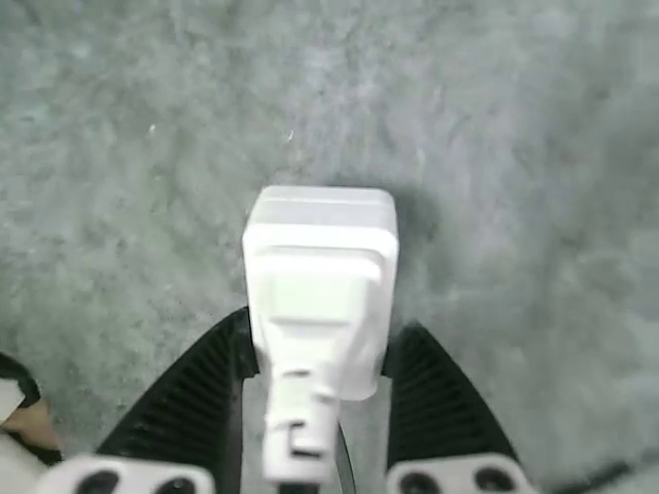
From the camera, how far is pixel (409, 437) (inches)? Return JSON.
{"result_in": 3.3}
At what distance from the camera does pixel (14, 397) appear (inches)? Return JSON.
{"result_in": 6.9}
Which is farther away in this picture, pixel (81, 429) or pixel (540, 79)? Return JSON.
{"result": "pixel (81, 429)"}
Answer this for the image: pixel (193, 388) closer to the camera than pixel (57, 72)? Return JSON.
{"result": true}
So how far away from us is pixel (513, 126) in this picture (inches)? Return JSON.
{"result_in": 4.5}
